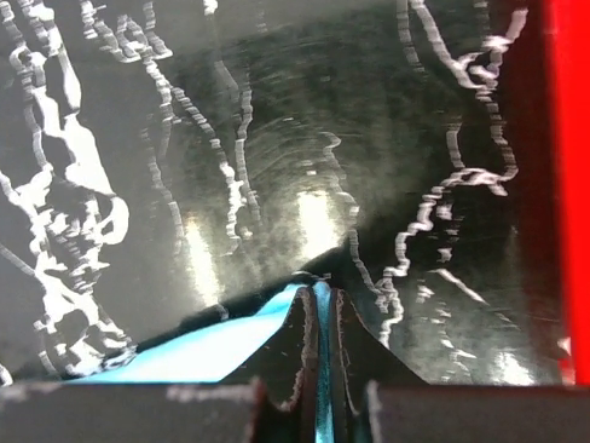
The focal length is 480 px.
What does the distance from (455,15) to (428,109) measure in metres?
0.027

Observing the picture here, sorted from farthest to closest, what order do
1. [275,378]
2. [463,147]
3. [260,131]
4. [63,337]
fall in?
[63,337], [260,131], [463,147], [275,378]

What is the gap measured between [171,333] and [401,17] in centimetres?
15.1

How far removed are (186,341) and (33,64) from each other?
0.123 m

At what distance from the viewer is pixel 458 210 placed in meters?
0.148

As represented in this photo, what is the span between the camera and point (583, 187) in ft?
0.431

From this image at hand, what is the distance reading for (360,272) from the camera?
16.5 cm

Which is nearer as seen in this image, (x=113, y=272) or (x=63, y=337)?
(x=113, y=272)

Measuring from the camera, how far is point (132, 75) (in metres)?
0.177

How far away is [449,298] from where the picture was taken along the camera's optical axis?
156 millimetres

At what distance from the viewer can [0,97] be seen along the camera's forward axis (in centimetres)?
20.0

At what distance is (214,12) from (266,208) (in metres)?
0.067

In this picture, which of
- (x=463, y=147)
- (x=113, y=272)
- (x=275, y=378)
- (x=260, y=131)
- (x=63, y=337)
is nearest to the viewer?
(x=275, y=378)

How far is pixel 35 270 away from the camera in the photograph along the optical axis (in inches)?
8.70

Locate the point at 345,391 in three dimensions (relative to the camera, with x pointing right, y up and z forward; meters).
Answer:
(0.008, -0.027, 0.075)

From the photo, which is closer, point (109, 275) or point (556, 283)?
point (556, 283)

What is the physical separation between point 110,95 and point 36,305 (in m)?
0.110

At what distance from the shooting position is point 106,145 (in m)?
0.189

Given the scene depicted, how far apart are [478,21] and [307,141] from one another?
0.205ft

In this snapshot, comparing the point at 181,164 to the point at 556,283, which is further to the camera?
the point at 181,164

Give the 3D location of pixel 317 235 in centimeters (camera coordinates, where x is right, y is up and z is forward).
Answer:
(0.8, -0.5, 16.7)

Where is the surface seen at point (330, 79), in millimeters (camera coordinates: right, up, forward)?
(12, 45, 152)

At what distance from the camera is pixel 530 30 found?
12.8 centimetres
